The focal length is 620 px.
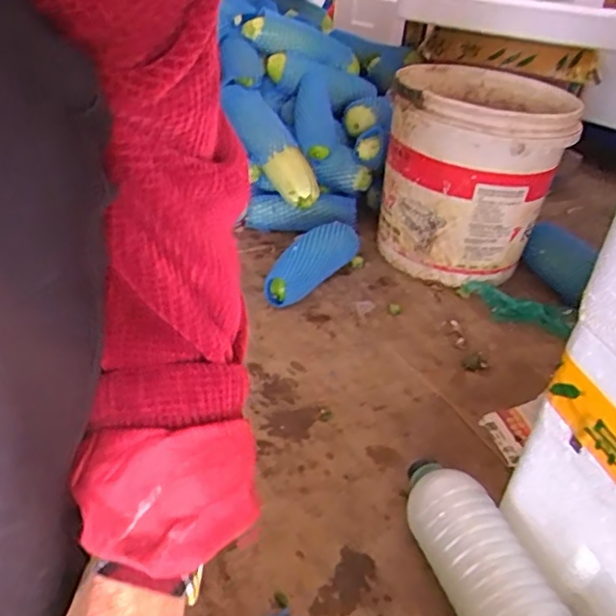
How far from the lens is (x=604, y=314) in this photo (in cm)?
37.9

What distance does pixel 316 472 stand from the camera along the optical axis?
575 mm

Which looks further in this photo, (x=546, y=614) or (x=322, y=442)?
(x=322, y=442)

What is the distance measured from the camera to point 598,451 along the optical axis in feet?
1.327

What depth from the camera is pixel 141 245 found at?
0.863 ft

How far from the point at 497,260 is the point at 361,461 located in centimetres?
40.1

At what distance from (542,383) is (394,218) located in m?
0.312

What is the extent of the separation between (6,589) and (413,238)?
0.702 m

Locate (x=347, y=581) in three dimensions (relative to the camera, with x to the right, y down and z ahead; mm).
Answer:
(31, 218, 491)

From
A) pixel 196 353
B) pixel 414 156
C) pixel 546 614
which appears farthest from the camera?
pixel 414 156

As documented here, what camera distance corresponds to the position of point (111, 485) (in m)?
0.282

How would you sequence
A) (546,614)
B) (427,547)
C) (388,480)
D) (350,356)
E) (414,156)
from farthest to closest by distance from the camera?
1. (414,156)
2. (350,356)
3. (388,480)
4. (427,547)
5. (546,614)

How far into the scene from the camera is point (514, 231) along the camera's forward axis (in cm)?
84.1

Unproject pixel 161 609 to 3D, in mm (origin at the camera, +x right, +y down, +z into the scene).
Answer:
(-68, 140, 285)

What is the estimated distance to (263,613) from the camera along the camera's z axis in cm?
46.0

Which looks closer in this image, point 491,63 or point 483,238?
point 483,238

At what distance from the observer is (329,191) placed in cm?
97.8

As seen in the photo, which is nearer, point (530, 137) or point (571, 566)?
point (571, 566)

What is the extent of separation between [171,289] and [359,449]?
15.08 inches

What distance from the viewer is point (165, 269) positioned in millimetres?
274

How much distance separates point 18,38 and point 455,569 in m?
0.444

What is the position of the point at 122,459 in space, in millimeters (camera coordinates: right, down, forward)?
(-86, 70, 285)

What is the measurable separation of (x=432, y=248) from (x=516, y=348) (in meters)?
0.177
